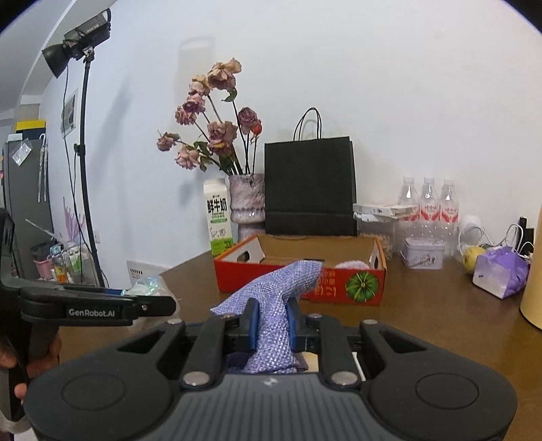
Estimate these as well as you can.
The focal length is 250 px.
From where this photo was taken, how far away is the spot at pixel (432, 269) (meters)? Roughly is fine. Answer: 0.54 m
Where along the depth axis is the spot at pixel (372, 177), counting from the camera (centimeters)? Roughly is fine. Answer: 69 cm
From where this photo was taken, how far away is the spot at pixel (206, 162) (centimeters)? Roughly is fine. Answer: 73 cm
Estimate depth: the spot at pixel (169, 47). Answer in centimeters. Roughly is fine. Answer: 85 cm
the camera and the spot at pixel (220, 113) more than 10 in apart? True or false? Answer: true
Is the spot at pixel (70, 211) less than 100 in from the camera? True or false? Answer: true
